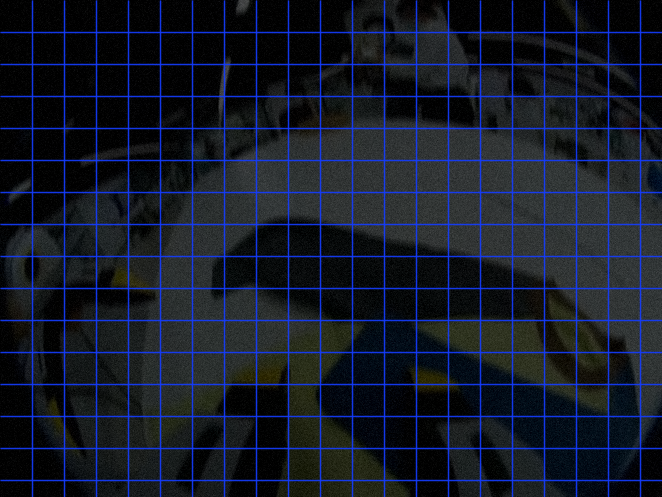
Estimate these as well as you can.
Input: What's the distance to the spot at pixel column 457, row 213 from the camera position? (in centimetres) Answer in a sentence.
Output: From the lens, the spot at pixel column 457, row 213 is about 25.6 centimeters away.
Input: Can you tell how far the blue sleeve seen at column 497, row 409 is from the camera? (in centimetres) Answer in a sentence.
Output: The blue sleeve seen at column 497, row 409 sits 9.3 centimeters from the camera.
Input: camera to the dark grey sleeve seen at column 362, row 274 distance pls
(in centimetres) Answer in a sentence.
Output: The distance between the camera and the dark grey sleeve seen at column 362, row 274 comes out to 20.5 centimeters.
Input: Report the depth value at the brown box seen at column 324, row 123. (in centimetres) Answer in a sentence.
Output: In this image, the depth of the brown box seen at column 324, row 123 is roughly 98.3 centimeters.
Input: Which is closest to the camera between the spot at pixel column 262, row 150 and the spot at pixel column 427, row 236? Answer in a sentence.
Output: Between the spot at pixel column 262, row 150 and the spot at pixel column 427, row 236, the one more in the foreground is the spot at pixel column 427, row 236.
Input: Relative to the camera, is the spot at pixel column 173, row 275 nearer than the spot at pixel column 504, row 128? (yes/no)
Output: Yes.
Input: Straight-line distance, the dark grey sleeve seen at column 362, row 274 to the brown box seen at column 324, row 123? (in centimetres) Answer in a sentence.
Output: The distance from the dark grey sleeve seen at column 362, row 274 to the brown box seen at column 324, row 123 is 109.9 centimeters.
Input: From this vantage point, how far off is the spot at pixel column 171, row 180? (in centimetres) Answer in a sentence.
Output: From the viewpoint of this photo, the spot at pixel column 171, row 180 is 357.0 centimeters away.
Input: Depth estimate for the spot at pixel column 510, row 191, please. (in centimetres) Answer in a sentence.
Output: Measured from the camera, the spot at pixel column 510, row 191 is 27.4 centimeters away.
